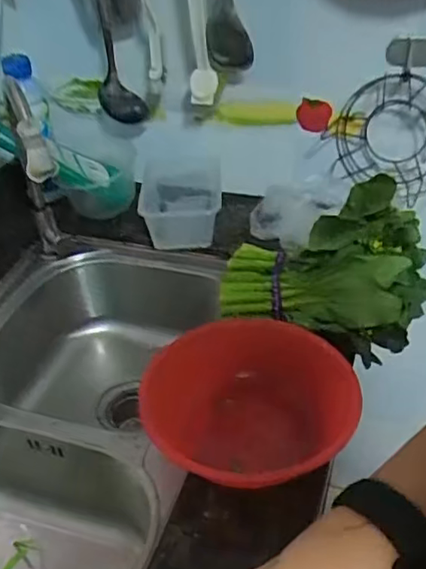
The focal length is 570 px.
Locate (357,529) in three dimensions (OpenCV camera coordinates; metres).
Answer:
(0.076, 0.128, 0.286)

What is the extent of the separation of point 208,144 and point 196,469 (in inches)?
27.93

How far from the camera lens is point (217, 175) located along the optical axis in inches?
43.62

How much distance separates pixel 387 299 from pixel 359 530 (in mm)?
365

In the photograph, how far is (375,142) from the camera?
95.8 cm

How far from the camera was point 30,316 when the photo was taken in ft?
3.158

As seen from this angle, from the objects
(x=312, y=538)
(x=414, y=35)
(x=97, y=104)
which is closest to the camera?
(x=312, y=538)

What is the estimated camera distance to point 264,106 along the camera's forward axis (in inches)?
38.80

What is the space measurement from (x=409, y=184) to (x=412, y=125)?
3.33 inches

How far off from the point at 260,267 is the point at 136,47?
0.401m

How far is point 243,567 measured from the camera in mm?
490

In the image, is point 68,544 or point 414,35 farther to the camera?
point 414,35

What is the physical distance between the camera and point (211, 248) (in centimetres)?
89.4

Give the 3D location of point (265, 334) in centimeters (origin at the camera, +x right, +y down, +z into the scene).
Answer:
(5.7, 5.6, 62.8)

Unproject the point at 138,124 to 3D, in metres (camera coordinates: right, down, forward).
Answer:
(-0.127, -0.261, 1.026)

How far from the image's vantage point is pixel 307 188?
0.961m

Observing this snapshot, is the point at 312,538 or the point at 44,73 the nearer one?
the point at 312,538

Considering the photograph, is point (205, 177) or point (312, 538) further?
point (205, 177)

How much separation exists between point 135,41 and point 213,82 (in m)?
0.127

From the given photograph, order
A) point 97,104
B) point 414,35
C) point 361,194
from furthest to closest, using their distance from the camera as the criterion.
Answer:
point 97,104
point 414,35
point 361,194

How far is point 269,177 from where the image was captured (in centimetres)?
109.0

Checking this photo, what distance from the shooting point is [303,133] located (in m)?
1.006

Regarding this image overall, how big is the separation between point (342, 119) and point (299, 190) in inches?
4.90
